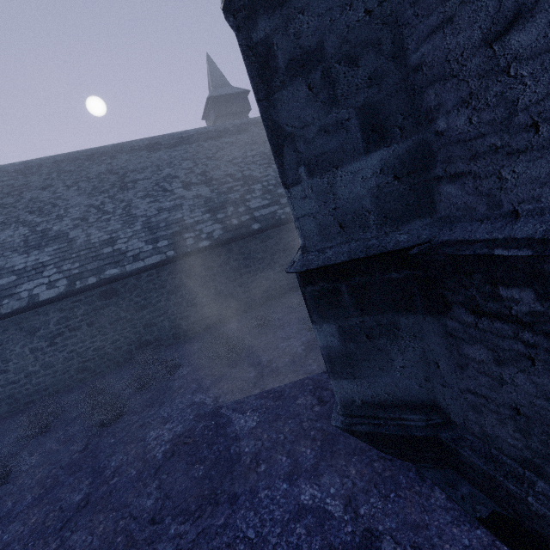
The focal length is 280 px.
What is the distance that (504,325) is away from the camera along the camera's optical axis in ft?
6.46

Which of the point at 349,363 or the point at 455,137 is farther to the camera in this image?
the point at 349,363

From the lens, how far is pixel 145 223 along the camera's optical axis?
405 inches

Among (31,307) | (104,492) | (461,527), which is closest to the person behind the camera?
(461,527)

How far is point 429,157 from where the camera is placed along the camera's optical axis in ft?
7.51

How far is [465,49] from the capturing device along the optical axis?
1809 mm

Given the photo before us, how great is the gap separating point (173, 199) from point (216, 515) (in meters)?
10.5

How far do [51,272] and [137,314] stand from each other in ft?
9.58

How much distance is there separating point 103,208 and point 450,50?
1196 centimetres

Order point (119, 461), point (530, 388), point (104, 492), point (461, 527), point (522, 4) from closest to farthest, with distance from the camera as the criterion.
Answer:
1. point (522, 4)
2. point (530, 388)
3. point (461, 527)
4. point (104, 492)
5. point (119, 461)

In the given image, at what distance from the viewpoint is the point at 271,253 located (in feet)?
35.0

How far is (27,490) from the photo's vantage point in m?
4.70

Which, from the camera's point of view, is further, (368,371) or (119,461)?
(119,461)

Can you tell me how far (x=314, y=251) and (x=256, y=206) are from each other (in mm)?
8559

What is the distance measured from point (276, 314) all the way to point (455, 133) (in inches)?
309

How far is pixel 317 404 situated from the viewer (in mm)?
4516

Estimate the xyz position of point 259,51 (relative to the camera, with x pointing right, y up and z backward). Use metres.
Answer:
(-0.14, 2.11, -2.60)

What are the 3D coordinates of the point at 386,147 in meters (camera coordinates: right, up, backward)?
(0.98, 1.13, -2.43)

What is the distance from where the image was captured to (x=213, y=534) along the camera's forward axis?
3.04 metres

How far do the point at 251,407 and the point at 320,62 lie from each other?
5.04 meters

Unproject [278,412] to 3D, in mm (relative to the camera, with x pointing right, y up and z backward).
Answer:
(65, -2305, -4625)

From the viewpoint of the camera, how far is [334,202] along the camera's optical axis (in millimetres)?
2760
